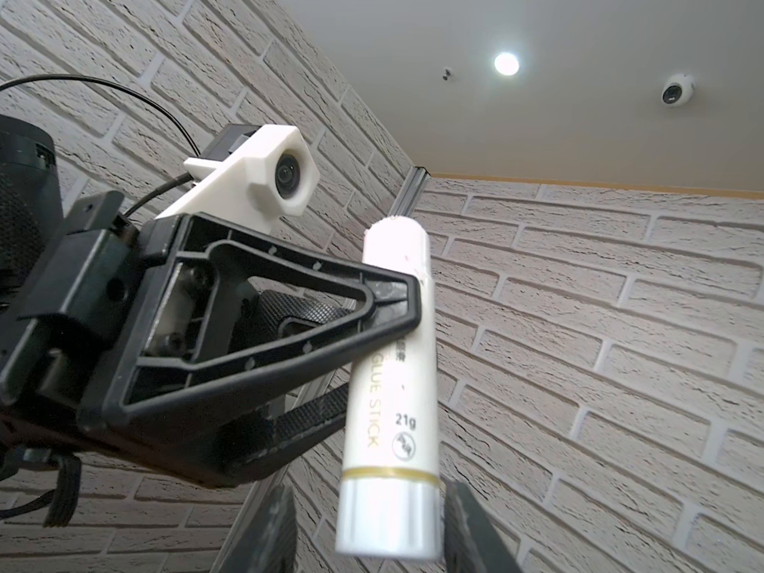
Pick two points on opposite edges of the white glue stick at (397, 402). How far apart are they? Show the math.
True size ≈ 9.2 cm
Endpoints: (388, 557), (409, 218)
Size in the image = √((409 − 388)² + (557 − 218)²) = 340 px
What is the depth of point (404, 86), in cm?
71.8
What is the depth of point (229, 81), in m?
0.652
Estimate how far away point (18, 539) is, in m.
0.592
